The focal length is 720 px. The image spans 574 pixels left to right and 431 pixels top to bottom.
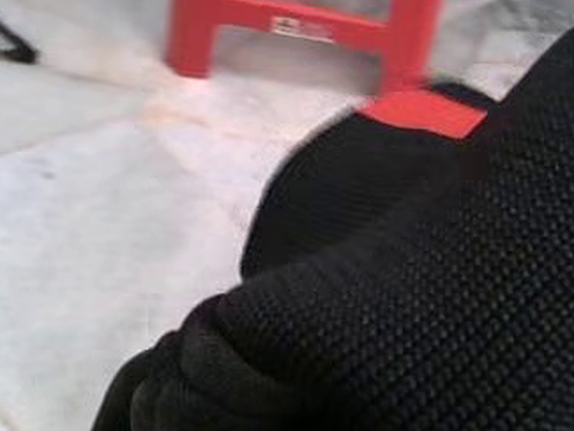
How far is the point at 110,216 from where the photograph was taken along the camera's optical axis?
0.824 m

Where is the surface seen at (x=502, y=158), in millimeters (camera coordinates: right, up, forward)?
(20, 5, 65)

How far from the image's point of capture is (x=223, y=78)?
930mm

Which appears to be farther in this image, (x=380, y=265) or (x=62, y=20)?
(x=62, y=20)

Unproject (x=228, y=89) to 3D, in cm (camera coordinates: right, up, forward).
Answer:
(-7.0, 15.6, 92.4)

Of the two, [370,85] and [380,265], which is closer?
[380,265]

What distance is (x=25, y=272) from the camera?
30.69 inches

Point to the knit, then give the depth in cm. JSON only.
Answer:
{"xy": [553, 249], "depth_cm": 5.8}

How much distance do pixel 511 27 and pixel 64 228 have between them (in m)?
0.667

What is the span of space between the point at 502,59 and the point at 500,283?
1003mm

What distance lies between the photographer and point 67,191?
2.740 ft

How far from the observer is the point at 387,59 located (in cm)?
86.7

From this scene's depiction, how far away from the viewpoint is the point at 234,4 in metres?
0.833

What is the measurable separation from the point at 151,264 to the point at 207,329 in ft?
2.428

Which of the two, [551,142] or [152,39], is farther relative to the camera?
[152,39]

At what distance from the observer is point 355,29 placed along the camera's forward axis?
0.842m

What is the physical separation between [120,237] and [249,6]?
0.294 metres

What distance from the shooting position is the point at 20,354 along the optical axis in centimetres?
73.4
